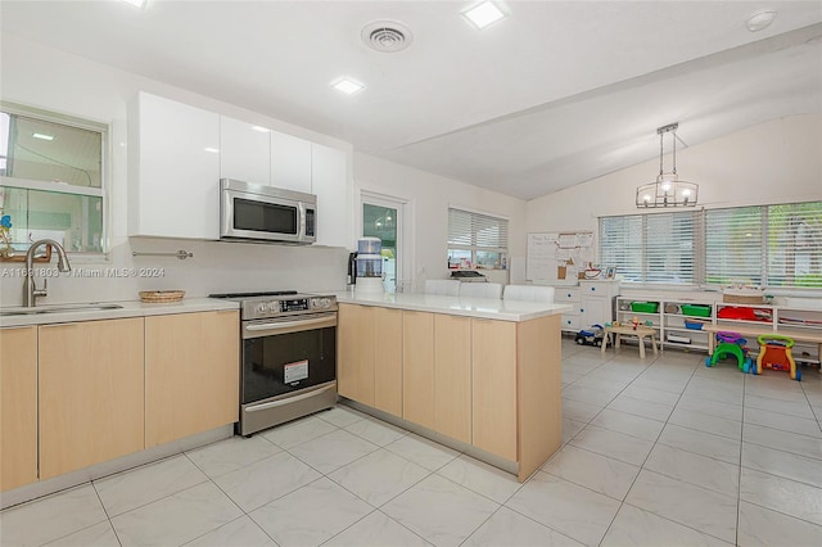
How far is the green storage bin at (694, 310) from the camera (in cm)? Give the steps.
Opposite edges: (681, 309), (711, 312)
Real size: about 40.9 cm
Size in the image = sqrt((711 - 681)^2 + (312 - 309)^2) = 30 px
Focal length: about 380 px
Depth = focal length * real size / size in the image = 380 * 40.9 / 30 = 518.1 cm
